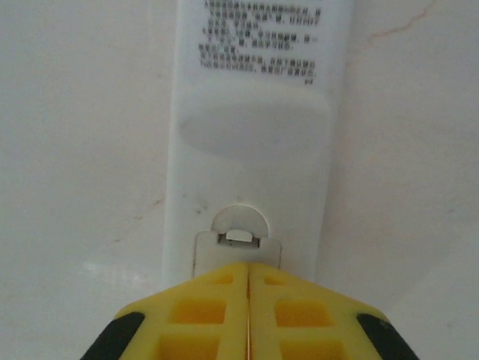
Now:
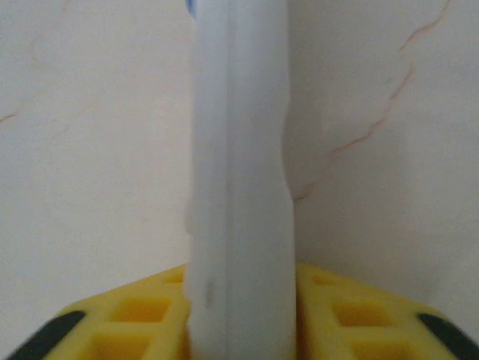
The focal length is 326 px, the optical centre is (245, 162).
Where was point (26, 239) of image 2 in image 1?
[6, 76]
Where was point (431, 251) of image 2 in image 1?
[434, 138]
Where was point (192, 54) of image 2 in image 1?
out of view
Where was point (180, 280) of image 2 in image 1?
on the gripper
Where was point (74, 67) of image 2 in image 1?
out of view
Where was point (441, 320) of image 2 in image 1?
on the gripper
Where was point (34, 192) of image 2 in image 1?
[21, 20]
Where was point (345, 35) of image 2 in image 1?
out of view
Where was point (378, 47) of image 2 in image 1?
out of view
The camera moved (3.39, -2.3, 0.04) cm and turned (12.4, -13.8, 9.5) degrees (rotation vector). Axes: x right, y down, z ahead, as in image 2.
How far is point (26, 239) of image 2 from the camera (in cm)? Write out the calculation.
Same point in image 1: (6, 76)
Lens distortion: small
Corrected for the turn = (6, 76) rotated by (-12.4, 13.8, -9.5) degrees = (110, 183)
Disparity in x = 110 - 26 = 84 px
Pixels from centre = 110 - 245 = -135 px
Depth = (focal length × move right - pixels from centre × move ahead) / disparity = (326 × 3.39 - (-135) × 0.04) / 84 = (1105.14 - (-5.4)) / 84 = 1110.54 / 84 = 13.2 cm
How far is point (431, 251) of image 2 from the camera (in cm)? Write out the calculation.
Same point in image 1: (434, 138)
Lens distortion: small
Corrected for the turn = (434, 138) rotated by (-12.4, 13.8, -9.5) degrees = (555, 167)
Disparity in x = 555 - 431 = 124 px
Pixels from centre = 555 - 245 = 310 px
Depth = (focal length × move right - pixels from centre × move ahead) / disparity = (326 × 3.39 - 310 × 0.04) / 124 = (1105.14 - 12.4) / 124 = 1092.74 / 124 = 8.8 cm
